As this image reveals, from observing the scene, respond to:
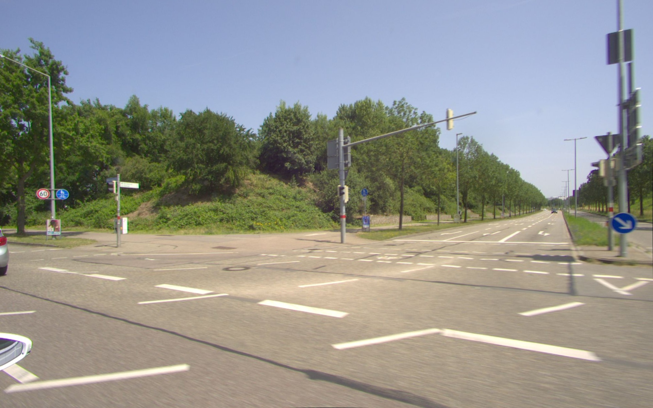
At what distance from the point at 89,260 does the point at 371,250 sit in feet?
34.6

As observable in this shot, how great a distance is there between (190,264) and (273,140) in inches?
1163

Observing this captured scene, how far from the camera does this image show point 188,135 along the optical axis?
30.3m

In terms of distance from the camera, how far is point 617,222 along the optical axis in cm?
973

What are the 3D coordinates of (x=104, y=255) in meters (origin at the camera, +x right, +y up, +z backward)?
(-8.93, -1.74, -13.42)

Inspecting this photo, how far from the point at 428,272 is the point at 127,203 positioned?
32.3m

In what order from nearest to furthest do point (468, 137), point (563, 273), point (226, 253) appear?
point (563, 273) < point (226, 253) < point (468, 137)

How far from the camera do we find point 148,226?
27432 millimetres

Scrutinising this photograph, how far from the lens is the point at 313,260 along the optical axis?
1121 centimetres

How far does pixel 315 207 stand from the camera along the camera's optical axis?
116 ft

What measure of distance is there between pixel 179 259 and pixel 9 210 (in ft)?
137

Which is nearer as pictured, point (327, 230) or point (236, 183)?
point (327, 230)

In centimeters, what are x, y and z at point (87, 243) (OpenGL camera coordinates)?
(-1266, -168, -1765)

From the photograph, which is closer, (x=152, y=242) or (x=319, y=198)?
(x=152, y=242)

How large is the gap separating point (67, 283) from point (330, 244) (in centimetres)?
1191

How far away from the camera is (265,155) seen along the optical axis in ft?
140

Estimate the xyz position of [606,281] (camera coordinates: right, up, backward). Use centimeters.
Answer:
(600, -147, -718)

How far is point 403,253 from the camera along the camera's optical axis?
1318 cm

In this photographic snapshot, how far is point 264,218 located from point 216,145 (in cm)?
802

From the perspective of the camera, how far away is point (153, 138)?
136ft

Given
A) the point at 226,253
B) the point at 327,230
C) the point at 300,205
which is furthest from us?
the point at 300,205

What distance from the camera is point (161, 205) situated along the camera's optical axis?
30.4 metres

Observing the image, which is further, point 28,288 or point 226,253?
point 226,253
